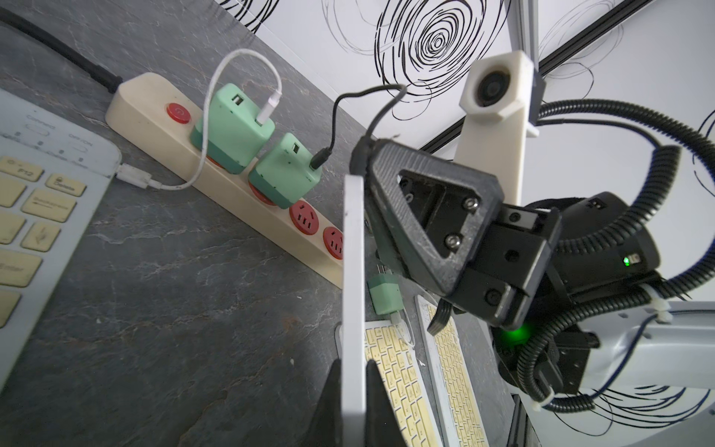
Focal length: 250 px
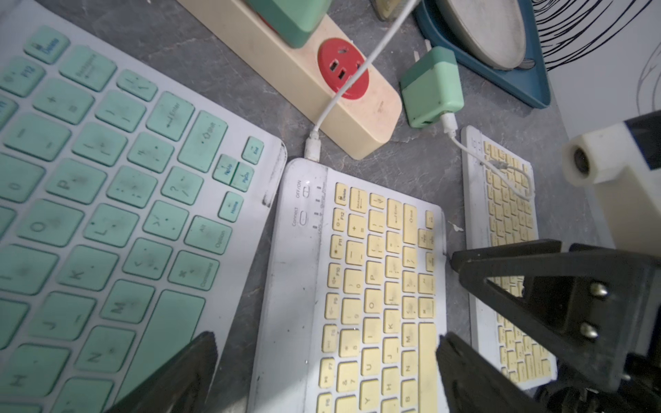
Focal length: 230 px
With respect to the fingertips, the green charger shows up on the right side of the frame.
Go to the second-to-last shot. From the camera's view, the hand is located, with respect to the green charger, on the right.
